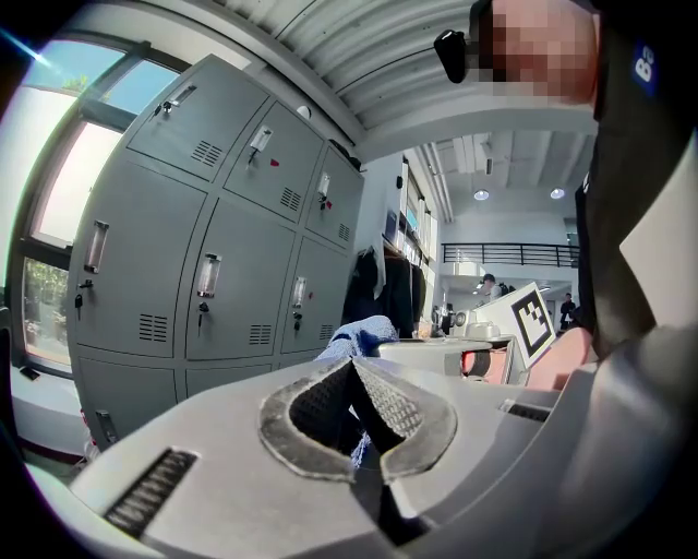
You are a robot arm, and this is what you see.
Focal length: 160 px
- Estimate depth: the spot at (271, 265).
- 477 mm
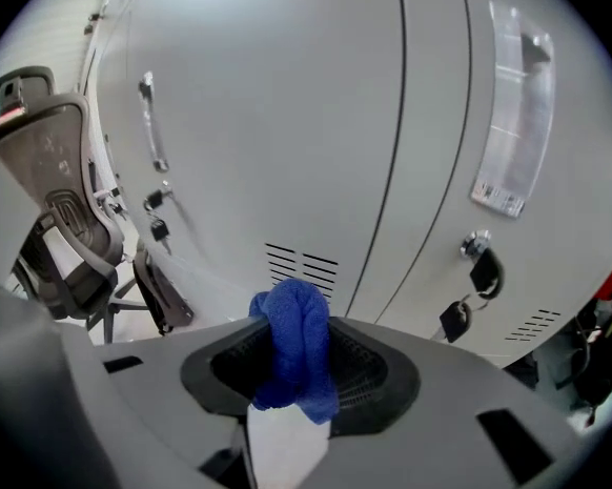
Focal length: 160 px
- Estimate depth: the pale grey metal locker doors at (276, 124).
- 78 mm
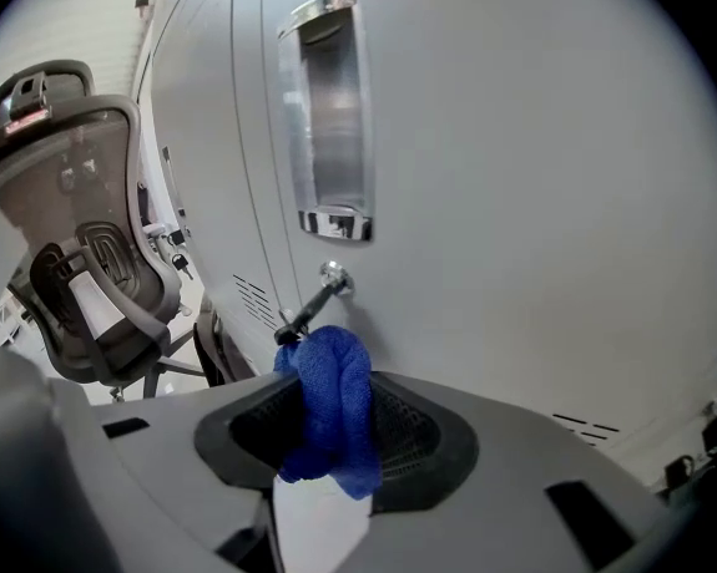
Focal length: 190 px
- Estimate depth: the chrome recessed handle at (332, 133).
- 63 mm
